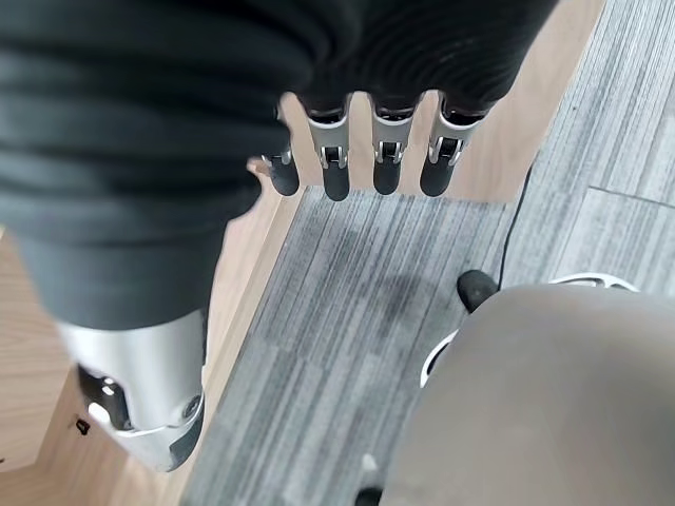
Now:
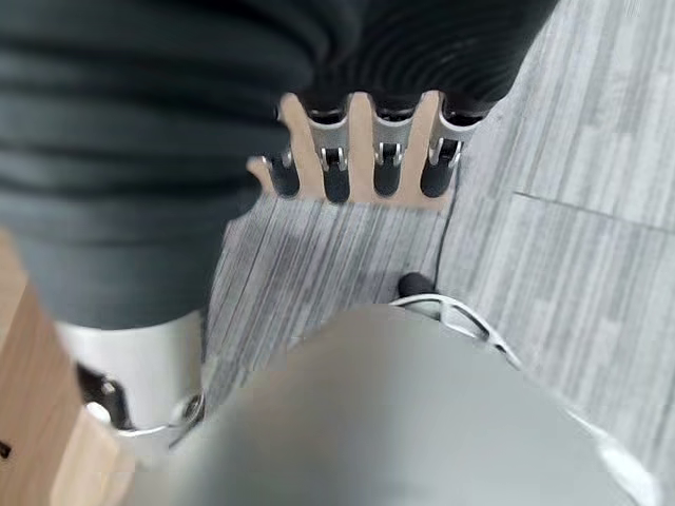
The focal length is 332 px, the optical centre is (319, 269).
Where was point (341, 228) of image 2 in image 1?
[399, 223]
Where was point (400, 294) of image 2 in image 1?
[458, 292]
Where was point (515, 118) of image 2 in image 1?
[591, 109]
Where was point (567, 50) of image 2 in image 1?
[648, 37]
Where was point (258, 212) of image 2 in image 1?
[318, 207]
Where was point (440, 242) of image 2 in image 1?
[505, 239]
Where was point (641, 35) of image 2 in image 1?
out of view
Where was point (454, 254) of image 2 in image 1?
[520, 251]
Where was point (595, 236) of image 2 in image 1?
out of view
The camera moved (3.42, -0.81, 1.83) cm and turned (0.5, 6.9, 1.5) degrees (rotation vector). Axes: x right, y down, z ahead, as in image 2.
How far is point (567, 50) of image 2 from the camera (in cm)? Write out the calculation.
Match in image 1: (648, 37)
Lens distortion: too large to triangulate
Depth by eye ~ 62.5 cm
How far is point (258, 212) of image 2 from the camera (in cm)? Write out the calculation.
Match in image 1: (318, 207)
Lens distortion: small
With the camera's turn undone = (318, 207) rotated by (-0.5, -6.9, -1.5) degrees = (276, 210)
Parallax in x = 276 - 258 = 18 px
Pixels from centre = 276 - 319 = -43 px
Depth = (focal length * move right - pixels from centre * move ahead) / parallax = (332 * 3.42 - (-43) * 1.83) / 18 = (1135.44 - (-78.69)) / 18 = 1214.13 / 18 = 67.5 cm
